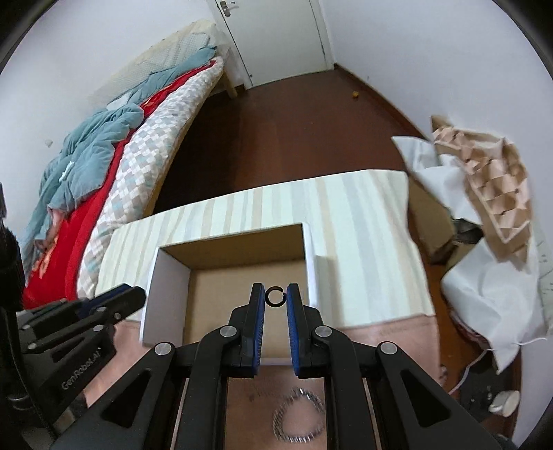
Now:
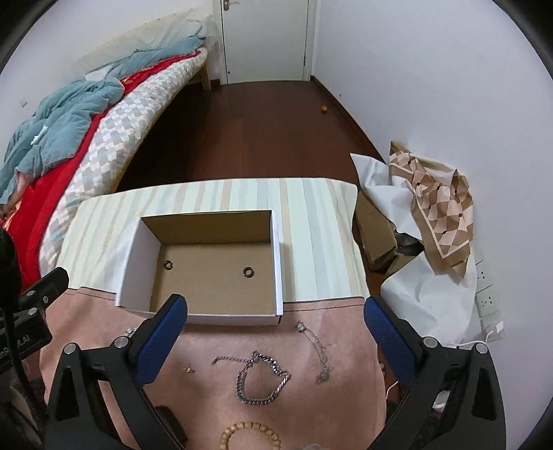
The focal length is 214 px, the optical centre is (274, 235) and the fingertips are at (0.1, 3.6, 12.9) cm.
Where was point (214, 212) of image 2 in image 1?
[239, 233]
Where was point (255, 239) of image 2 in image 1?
[289, 256]
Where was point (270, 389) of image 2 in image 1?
[312, 426]
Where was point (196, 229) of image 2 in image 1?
[223, 252]
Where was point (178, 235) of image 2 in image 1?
[206, 260]
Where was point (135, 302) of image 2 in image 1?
[166, 335]
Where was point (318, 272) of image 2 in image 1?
[370, 284]
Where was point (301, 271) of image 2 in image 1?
[348, 288]
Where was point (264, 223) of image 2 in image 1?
[297, 238]
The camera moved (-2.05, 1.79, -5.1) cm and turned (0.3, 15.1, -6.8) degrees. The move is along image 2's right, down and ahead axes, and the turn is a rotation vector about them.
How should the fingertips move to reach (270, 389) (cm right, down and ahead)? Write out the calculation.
Match in image 1: (312, 426)
Lens distortion: too large to triangulate
Depth ≈ 20.2 cm
Right of the camera ≈ -0.5 cm
Down from the camera ≈ 18.0 cm
From the fingertips = (right, down, depth) − fingertips = (-0.5, 18.0, 20.2) − (0.1, 3.6, 12.9) = (-0.6, 14.4, 7.3) cm
Between the fingers? no
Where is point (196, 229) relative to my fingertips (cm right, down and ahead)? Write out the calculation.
Match in image 1: (223, 252)
Lens distortion: too large to triangulate
Depth ≈ 26.9 cm
Right of the camera ≈ -10.4 cm
Down from the camera ≈ -0.8 cm
From the fingertips = (right, down, depth) − fingertips = (-10.4, -0.8, 26.9) − (0.1, 3.6, 12.9) = (-10.5, -4.4, 14.0) cm
Between the fingers? no
